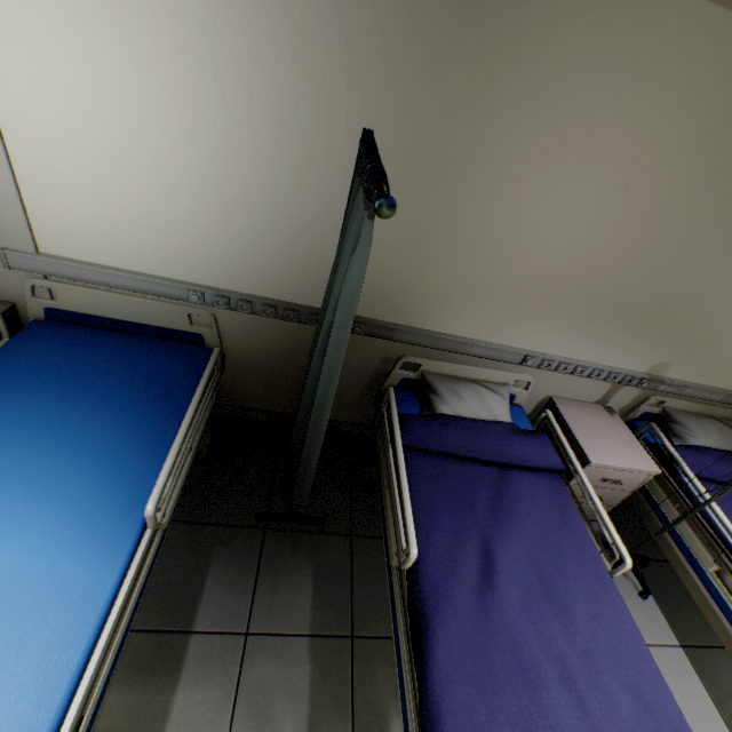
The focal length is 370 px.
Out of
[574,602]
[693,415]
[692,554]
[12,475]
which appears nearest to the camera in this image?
[12,475]

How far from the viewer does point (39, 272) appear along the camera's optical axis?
185 cm

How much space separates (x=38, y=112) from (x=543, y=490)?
2860 mm

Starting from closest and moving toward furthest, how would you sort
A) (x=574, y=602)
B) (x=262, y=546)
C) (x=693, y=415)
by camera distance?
1. (x=574, y=602)
2. (x=262, y=546)
3. (x=693, y=415)

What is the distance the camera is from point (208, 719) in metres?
1.46

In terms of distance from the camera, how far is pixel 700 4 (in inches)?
53.1

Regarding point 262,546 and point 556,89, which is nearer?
point 556,89

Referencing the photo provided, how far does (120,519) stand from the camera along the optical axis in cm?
140

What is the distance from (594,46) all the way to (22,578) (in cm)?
279

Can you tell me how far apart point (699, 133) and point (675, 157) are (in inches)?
4.3

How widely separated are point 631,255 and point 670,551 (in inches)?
74.9

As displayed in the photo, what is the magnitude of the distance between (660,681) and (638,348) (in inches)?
69.7

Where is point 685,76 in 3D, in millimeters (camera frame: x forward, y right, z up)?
(1482, 1295, 1174)

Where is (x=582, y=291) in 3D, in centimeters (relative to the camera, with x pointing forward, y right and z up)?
(210, 124, 43)

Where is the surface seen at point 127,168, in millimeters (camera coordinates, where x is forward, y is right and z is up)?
(1613, -1051, 870)

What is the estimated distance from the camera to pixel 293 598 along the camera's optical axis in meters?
1.85

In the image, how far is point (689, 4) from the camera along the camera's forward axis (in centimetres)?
135

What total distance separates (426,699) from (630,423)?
7.99 feet

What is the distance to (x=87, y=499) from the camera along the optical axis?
143cm

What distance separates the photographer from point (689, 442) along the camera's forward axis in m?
2.54

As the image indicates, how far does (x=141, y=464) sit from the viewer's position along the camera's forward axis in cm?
157

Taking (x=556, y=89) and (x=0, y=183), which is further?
(x=0, y=183)

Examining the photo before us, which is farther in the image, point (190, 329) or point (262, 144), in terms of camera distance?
point (190, 329)
